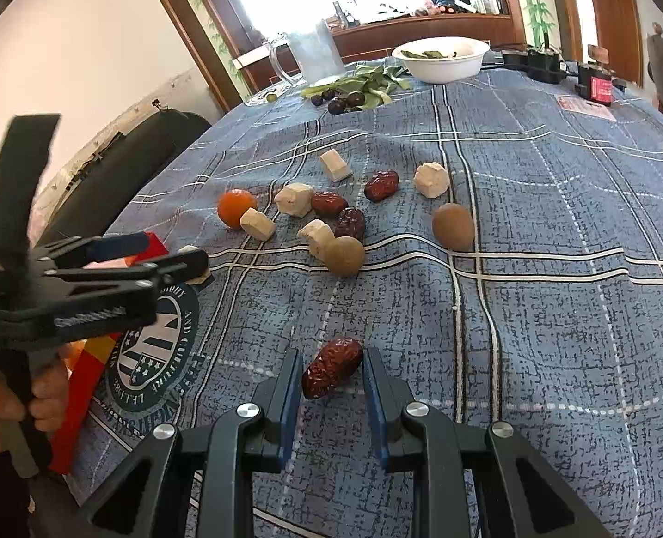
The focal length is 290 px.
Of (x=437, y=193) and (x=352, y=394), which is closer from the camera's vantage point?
(x=352, y=394)

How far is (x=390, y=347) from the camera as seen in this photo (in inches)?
4.87

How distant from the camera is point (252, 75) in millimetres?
1095

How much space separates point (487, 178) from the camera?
167 millimetres

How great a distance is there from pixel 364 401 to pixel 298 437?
0.034 m

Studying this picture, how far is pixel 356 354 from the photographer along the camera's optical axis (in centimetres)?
11.6

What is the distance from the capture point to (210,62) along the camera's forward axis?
112.3 centimetres

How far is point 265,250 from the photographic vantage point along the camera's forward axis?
0.200 m

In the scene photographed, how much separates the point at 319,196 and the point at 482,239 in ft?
0.365

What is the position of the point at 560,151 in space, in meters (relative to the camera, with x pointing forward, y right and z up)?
(0.165, 0.190, 0.101)

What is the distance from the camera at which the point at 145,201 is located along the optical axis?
397 mm

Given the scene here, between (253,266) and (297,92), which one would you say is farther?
(297,92)

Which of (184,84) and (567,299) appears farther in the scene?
(184,84)

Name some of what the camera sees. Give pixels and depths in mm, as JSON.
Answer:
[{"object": "blue checked cloth", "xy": [543, 321], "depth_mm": 102}]

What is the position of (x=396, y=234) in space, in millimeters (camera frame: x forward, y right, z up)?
(163, 38, 20)

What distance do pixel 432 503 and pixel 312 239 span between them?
0.463 ft

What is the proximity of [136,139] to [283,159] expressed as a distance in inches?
44.79

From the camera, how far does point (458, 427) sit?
2.73 inches
